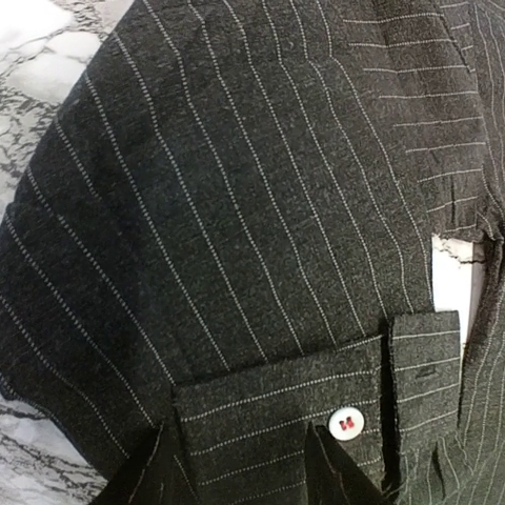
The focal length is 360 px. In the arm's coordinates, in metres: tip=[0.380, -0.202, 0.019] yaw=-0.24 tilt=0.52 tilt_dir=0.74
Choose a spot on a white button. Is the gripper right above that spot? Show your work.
White button: pixel (347, 421)
Where the gripper would land: (239, 444)
Offset right in the image: about 0.036 m
Offset up in the image: about 0.002 m
Image right, in the arm's axes = (cos(yaw), sin(yaw)) = (cos(-0.24), sin(-0.24)) = (0.971, -0.238)
Image up, in the arm's axes = (-sin(yaw), cos(yaw)) = (0.238, 0.971)
Move = offset right * image right + offset up * image up = 0.036 * (0.971, -0.238) + 0.002 * (0.238, 0.971) = (0.035, -0.007) m
Goal = tip + move = (0.380, -0.202) + (0.035, -0.007) = (0.415, -0.209) m
Distance to move = sqrt(0.035^2 + (-0.007)^2) = 0.036 m
Lined up (within 0.02 m)? 0.036 >= 0.02, so no
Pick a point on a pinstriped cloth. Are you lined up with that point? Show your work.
Pinstriped cloth: pixel (206, 270)
Where the gripper would land: (239, 444)
Offset right in the image: about -0.007 m
Offset up in the image: about 0.051 m
Image right, in the arm's axes = (cos(yaw), sin(yaw)) = (cos(-0.24), sin(-0.24)) = (0.971, -0.238)
Image up, in the arm's axes = (-sin(yaw), cos(yaw)) = (0.238, 0.971)
Move = offset right * image right + offset up * image up = -0.007 * (0.971, -0.238) + 0.051 * (0.238, 0.971) = (0.005, 0.051) m
Goal = tip + move = (0.380, -0.202) + (0.005, 0.051) = (0.385, -0.151) m
Distance to move = sqrt(0.005^2 + 0.051^2) = 0.051 m
Lined up (within 0.02 m)? 0.051 >= 0.02, so no
